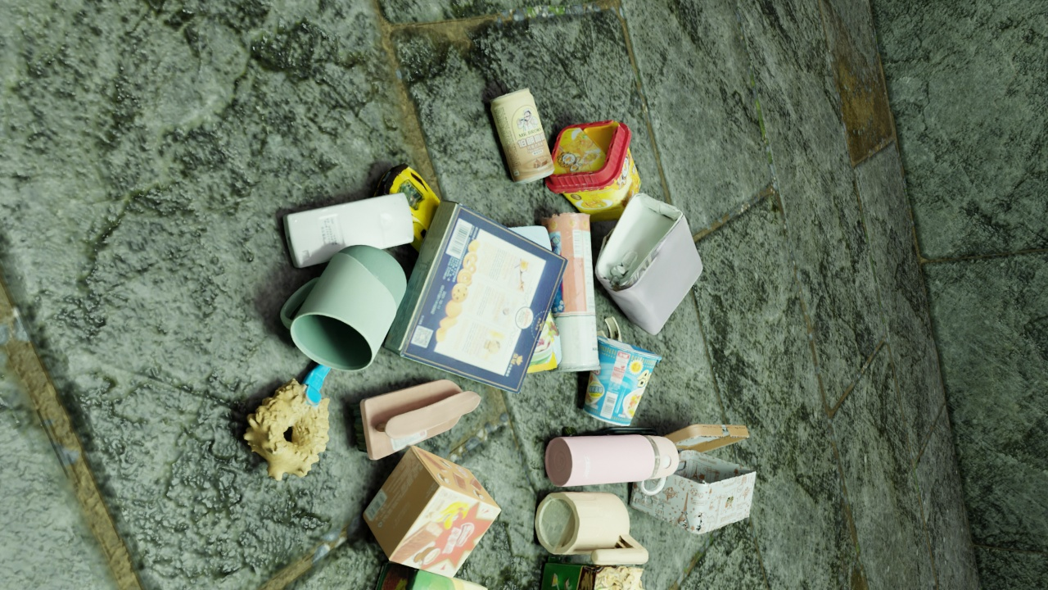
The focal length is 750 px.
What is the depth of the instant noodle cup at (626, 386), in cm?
107.5
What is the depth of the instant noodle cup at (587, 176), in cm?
108.7
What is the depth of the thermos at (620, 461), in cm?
104.9
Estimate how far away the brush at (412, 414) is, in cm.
82.2
